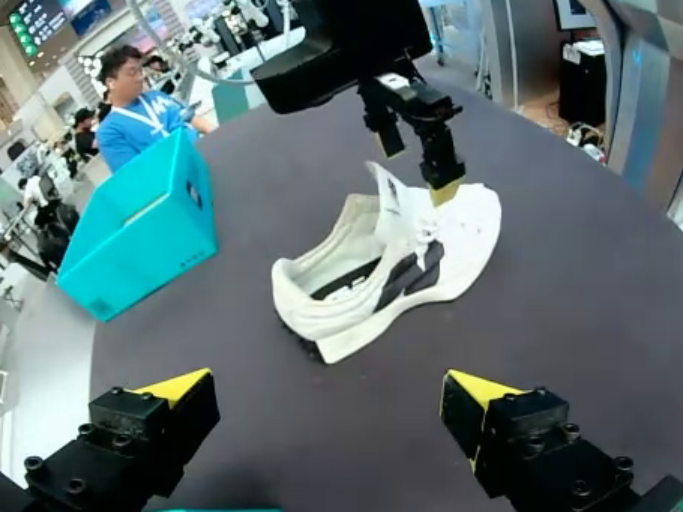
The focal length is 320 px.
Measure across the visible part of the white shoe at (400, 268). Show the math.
Actual size ≈ 13.8 cm
Endpoints: (341, 213), (436, 301)
Size in pixels = √((436 - 341)² + (301 - 213)²) = 129 px
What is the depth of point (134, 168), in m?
0.688
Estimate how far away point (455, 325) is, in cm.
31.7
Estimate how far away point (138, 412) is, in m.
0.062
